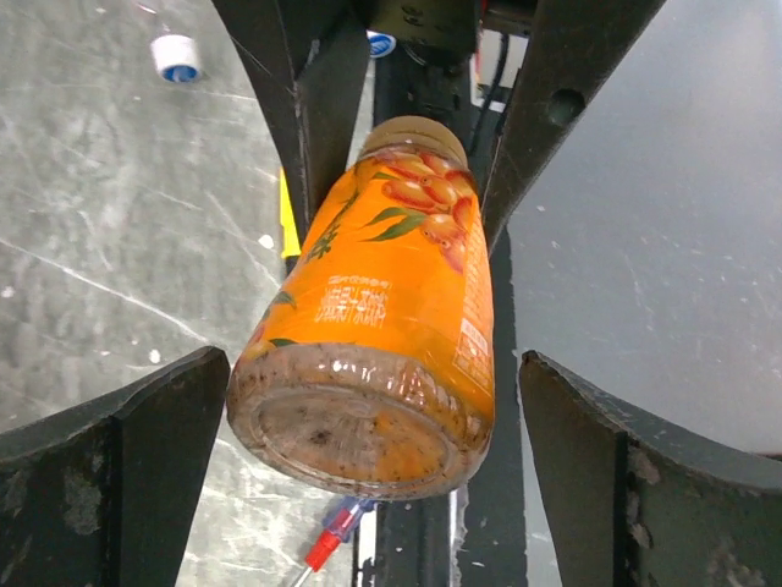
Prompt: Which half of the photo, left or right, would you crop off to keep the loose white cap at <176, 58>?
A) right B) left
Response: A) right

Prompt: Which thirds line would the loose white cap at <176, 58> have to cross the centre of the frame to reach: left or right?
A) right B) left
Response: A) right

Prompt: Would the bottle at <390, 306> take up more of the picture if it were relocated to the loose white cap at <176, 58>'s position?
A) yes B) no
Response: B) no

